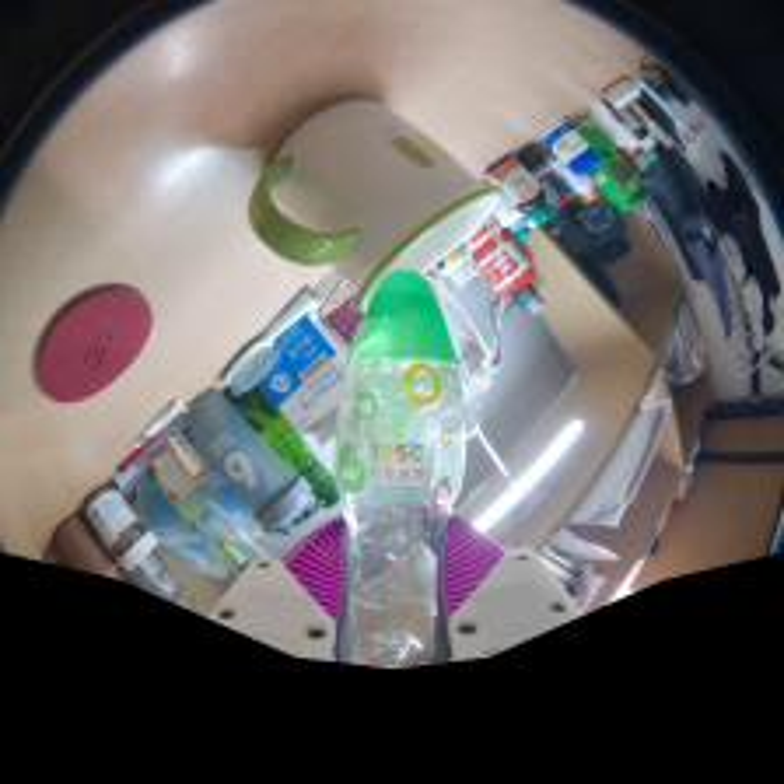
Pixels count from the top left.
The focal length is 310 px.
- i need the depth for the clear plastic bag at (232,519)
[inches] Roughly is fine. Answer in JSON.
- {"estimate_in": 14}
